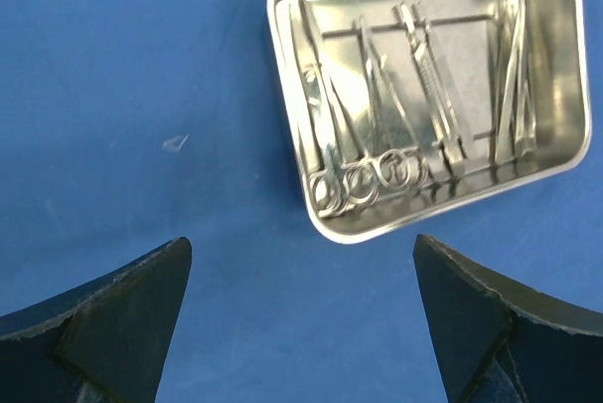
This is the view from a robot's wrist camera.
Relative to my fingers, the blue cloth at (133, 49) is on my left.
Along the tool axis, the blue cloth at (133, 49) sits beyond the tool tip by 11 centimetres.
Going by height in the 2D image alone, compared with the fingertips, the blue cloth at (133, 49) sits higher.
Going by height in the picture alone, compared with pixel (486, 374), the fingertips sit higher.
